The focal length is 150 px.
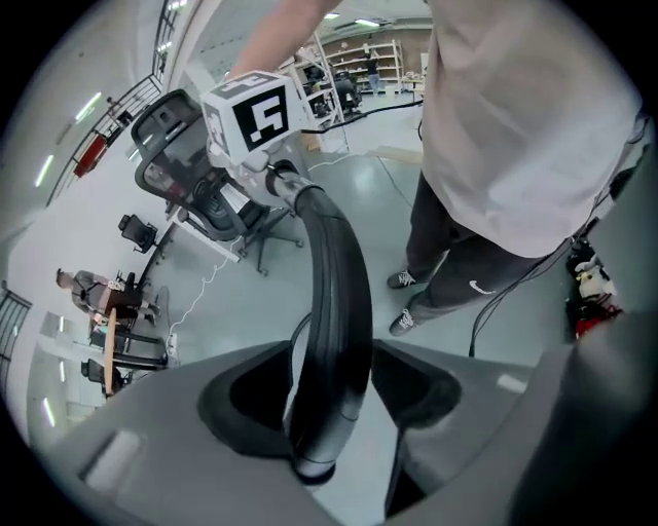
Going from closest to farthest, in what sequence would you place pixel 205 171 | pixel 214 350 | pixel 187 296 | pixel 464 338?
pixel 205 171
pixel 464 338
pixel 214 350
pixel 187 296

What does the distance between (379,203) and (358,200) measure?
19.0cm

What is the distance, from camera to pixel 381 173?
4.500 ft

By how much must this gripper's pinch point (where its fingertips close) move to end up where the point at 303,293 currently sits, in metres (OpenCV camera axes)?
(-0.202, 0.144, 0.952)

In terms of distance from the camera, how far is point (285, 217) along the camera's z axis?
4.708 feet

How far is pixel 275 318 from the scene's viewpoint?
103.8 cm

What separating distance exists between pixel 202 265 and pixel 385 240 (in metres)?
2.04

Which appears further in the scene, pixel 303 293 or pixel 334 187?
pixel 334 187

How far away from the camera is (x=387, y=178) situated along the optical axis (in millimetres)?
1327

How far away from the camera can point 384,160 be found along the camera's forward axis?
4.776ft

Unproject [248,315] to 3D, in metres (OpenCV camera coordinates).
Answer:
(-0.656, 0.401, 1.108)

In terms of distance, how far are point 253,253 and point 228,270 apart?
332 mm

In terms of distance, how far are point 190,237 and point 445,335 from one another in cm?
335.9

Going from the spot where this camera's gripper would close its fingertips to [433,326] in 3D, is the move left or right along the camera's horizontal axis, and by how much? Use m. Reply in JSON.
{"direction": "right", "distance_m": 0.588}

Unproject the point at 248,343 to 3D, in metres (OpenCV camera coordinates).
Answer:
(-0.622, 0.588, 1.009)

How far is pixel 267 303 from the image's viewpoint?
1.11m

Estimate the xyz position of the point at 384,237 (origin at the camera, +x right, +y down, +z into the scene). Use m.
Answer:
(0.376, -0.197, 1.076)

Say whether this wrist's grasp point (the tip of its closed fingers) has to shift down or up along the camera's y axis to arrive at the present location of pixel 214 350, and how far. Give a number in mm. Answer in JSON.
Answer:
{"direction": "down", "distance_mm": 693}

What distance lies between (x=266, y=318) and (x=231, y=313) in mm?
389

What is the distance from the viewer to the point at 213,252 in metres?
1.60

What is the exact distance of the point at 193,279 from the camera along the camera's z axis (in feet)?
5.02

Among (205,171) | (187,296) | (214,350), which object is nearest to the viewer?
(205,171)

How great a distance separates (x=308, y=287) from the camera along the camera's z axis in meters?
1.07

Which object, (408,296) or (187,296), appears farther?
(187,296)

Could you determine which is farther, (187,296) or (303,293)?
(187,296)

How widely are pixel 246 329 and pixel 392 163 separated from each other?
6.761ft

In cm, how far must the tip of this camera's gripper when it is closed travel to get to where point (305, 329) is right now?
93.4
